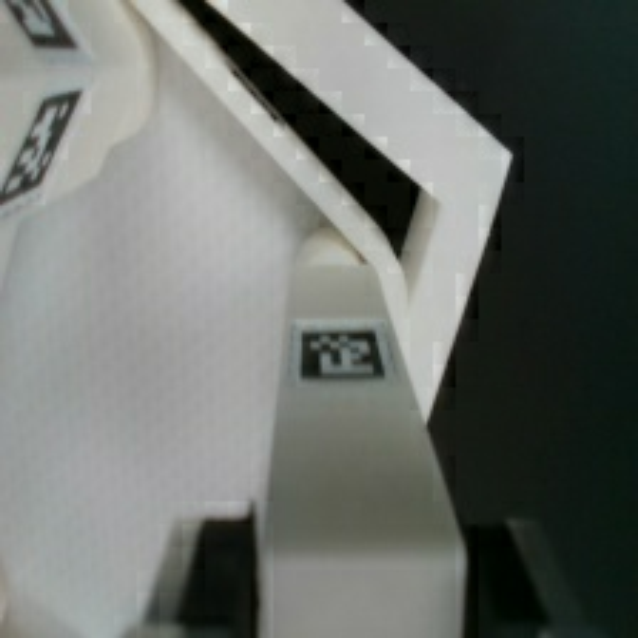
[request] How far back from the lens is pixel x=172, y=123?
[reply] 188 mm
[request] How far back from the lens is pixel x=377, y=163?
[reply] 195 mm
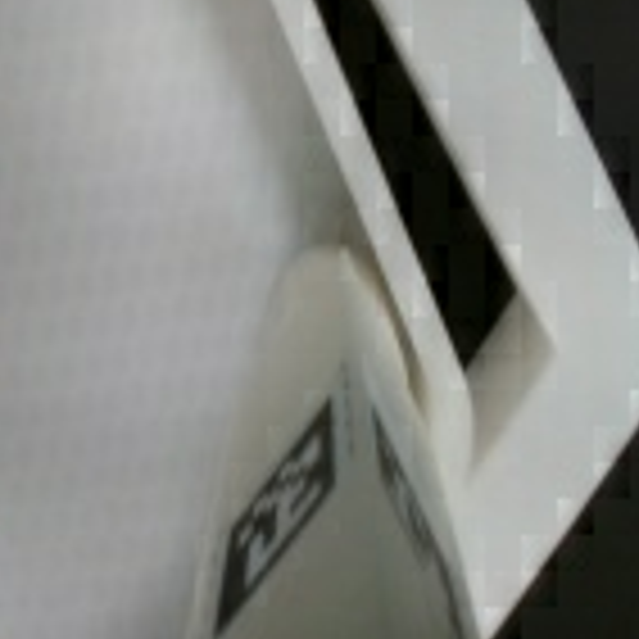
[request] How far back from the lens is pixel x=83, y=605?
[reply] 188 mm
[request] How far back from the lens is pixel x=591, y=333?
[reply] 154 mm
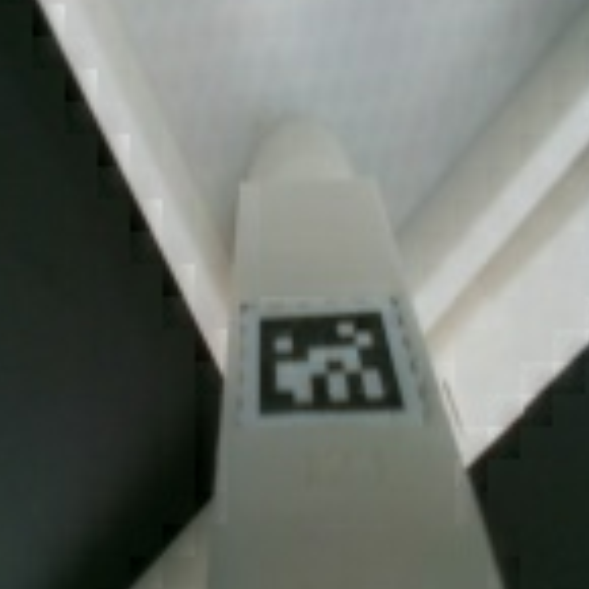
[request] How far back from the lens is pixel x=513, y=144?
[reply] 163 mm
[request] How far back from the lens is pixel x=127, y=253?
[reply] 182 mm
